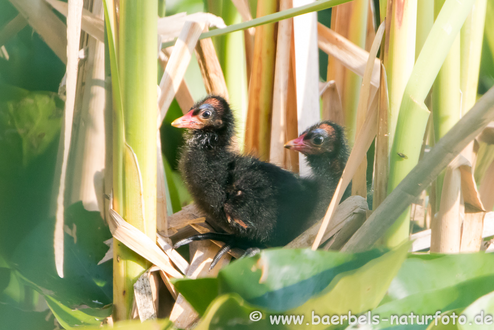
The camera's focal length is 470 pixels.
closer to viewer the black downy chick at x=237, y=184 vs the second black chick at x=324, y=160 ... The black downy chick
